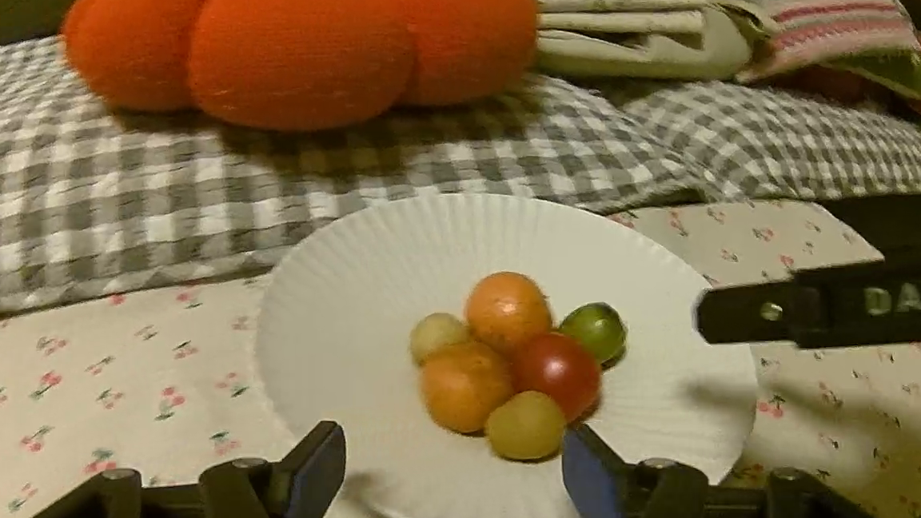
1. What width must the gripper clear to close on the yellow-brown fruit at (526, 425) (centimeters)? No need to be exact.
About 3 cm
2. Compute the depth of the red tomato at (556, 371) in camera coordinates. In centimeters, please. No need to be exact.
About 23 cm
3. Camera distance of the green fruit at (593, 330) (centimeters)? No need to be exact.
About 25 cm
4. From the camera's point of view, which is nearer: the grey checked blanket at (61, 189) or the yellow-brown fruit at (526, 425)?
The yellow-brown fruit
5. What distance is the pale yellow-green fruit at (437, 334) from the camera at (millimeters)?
About 251 mm
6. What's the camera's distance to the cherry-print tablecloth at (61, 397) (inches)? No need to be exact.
About 9 in
